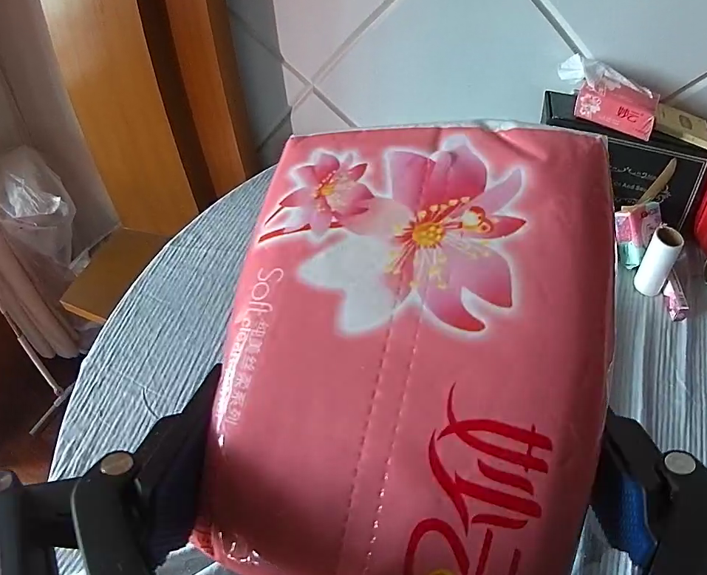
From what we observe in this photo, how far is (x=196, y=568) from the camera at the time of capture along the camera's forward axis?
0.381 m

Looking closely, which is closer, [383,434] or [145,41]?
[383,434]

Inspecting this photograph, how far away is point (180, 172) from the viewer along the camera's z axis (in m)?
0.871

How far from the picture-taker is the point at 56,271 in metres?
1.253

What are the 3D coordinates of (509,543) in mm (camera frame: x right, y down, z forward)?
(25, 44, 64)

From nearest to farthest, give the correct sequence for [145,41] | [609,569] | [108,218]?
[609,569], [145,41], [108,218]

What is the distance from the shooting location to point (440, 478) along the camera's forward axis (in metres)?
0.071

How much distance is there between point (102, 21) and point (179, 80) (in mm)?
207

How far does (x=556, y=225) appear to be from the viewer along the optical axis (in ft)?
0.266

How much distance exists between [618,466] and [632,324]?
571mm

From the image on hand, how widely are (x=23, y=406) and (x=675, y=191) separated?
2.080 m

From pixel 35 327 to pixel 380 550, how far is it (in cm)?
169.4

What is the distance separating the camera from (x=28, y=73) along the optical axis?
1.045 metres

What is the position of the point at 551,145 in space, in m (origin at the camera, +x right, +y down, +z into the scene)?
(0.043, -0.030, 0.088)

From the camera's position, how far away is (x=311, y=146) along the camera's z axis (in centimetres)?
11.5

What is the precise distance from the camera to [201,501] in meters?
0.085

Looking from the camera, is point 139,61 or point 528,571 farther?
point 139,61

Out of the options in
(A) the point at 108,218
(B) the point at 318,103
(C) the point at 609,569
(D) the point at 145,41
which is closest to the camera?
(C) the point at 609,569

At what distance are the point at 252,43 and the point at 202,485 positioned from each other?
2.853ft

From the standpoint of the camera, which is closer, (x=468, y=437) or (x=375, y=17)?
(x=468, y=437)

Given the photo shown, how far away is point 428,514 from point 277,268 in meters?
0.060

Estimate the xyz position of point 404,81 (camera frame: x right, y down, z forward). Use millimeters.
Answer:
(87, -365, 745)

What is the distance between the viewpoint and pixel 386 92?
2.533 feet
